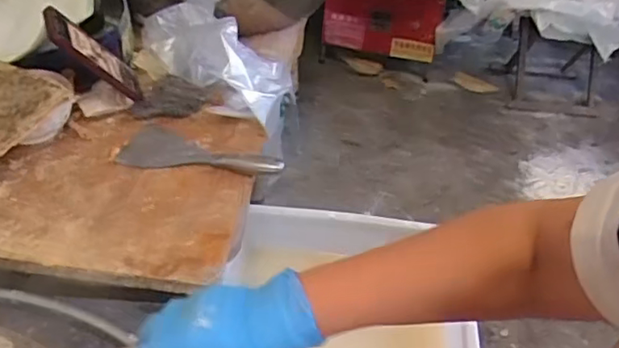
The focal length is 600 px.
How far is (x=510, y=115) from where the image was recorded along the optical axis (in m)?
1.977

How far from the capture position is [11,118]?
0.779 metres

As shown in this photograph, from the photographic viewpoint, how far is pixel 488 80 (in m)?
2.089

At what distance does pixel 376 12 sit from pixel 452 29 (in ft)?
0.838

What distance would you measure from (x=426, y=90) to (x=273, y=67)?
1215 millimetres

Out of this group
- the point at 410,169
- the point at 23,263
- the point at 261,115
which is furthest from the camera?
the point at 410,169

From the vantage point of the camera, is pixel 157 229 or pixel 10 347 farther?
pixel 157 229

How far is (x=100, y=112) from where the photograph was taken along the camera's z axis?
0.892 meters

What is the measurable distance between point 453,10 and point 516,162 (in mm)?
530

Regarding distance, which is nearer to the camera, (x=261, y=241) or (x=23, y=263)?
(x=23, y=263)

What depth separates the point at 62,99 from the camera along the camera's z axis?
796 millimetres

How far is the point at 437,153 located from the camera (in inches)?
72.38

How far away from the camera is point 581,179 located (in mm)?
1716

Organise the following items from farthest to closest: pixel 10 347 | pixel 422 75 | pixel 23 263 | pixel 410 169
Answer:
pixel 422 75
pixel 410 169
pixel 23 263
pixel 10 347

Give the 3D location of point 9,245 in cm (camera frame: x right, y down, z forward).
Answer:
(-33.1, 7.9, 68.9)

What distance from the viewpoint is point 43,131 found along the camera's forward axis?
821 millimetres

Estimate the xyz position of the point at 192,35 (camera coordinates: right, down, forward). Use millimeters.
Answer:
(-181, -216, 951)

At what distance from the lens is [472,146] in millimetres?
1867

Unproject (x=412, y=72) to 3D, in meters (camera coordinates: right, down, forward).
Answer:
(0.370, -0.363, 2.121)

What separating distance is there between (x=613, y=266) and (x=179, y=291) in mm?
479

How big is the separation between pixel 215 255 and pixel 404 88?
1507 mm

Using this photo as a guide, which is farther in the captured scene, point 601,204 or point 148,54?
point 148,54

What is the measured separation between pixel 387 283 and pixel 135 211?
41.4 centimetres
